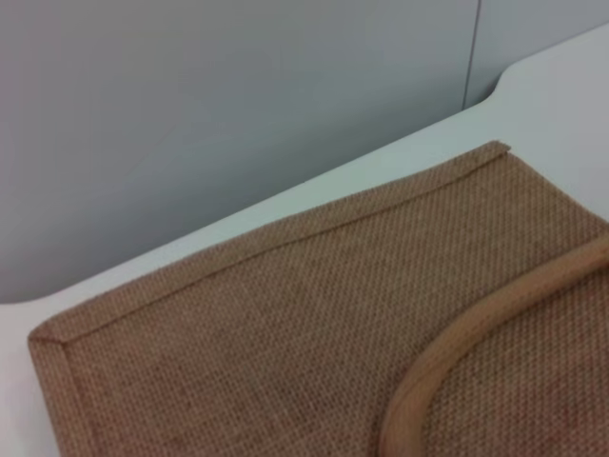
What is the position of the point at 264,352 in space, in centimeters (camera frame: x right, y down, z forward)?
(-1.5, 5.3, 25.2)

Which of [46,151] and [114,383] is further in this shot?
[46,151]

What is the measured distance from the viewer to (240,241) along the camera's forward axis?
11.26 inches

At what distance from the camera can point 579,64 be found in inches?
16.96

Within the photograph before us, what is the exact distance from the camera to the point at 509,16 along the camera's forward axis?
0.408 meters

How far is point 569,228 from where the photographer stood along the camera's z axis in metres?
0.300

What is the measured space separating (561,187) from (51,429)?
0.940 feet

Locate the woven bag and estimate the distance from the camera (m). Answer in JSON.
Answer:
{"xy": [285, 314], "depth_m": 0.265}

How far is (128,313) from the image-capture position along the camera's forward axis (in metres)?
0.264

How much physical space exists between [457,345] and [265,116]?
0.581 ft

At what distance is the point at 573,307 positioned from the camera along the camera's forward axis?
265 millimetres

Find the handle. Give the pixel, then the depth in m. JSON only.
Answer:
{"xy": [457, 353], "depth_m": 0.247}

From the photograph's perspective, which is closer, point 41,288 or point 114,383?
point 114,383

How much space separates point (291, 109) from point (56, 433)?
218 millimetres

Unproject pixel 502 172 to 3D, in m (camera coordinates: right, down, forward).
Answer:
(0.116, -0.033, 0.332)

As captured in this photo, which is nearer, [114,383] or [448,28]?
[114,383]

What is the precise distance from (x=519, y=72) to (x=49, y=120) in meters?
0.324

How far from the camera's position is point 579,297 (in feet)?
0.879

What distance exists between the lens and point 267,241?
0.286m
